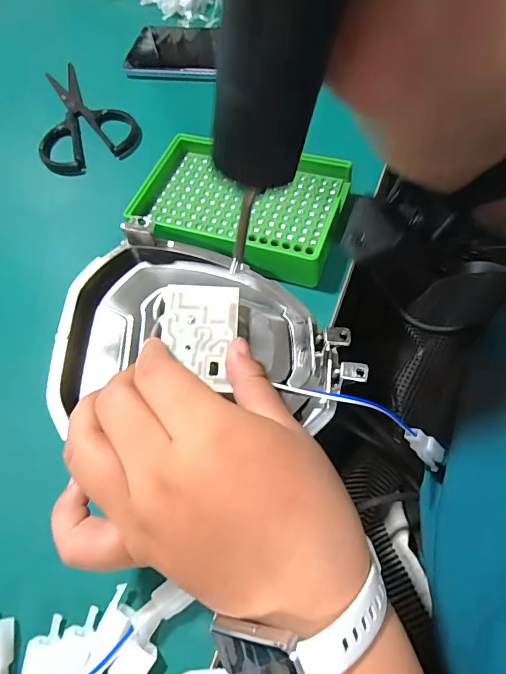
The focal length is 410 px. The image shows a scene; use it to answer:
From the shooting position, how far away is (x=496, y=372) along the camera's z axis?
9.79 inches

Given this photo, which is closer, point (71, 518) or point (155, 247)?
point (71, 518)

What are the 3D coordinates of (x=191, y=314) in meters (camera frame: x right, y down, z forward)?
(-0.033, -0.012, 0.217)

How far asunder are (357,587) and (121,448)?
0.102m

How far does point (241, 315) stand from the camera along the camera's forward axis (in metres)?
0.234

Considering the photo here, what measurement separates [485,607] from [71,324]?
0.818 feet

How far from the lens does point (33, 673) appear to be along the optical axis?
17.9 cm

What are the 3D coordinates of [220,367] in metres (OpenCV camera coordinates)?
(-0.016, 0.015, 0.207)

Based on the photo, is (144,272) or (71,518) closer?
(71,518)

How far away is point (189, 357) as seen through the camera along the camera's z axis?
207 mm

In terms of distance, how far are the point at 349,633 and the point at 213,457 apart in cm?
7.8

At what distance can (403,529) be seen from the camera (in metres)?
0.287

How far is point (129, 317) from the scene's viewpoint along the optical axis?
0.240 metres

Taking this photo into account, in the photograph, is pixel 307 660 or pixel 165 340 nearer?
pixel 307 660

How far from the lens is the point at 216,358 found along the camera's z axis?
0.684 ft

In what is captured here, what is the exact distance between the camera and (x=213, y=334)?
0.213m

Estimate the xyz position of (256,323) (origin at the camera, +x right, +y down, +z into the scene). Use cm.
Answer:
(0.2, -0.8, 23.1)

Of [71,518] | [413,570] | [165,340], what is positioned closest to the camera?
[71,518]

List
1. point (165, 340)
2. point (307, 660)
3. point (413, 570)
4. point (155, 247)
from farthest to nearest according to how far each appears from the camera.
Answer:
1. point (413, 570)
2. point (155, 247)
3. point (165, 340)
4. point (307, 660)

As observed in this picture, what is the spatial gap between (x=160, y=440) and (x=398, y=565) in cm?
21.8

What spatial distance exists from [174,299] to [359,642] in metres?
0.169

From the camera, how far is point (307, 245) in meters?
0.269
